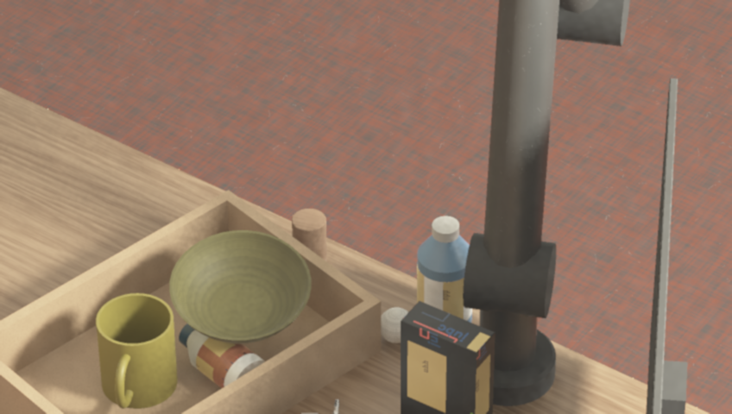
The surface at (118, 27) is how far from the camera? Round it.
=> 5.1 m
The mug near (136, 350) is how far from the camera? Round it.
=> 3.3 m
The ball near (392, 324) is how far from the camera? Round it.
=> 3.4 m
The cylinder near (311, 230) is how far from the camera? Round it.
=> 3.4 m
The bottle near (443, 268) is how far from the camera? Round it.
=> 3.3 m
The surface at (566, 341) is how far from the camera? Round it.
=> 4.5 m
What's the distance to the surface at (135, 264) from the camera position? Round it.
=> 3.4 m
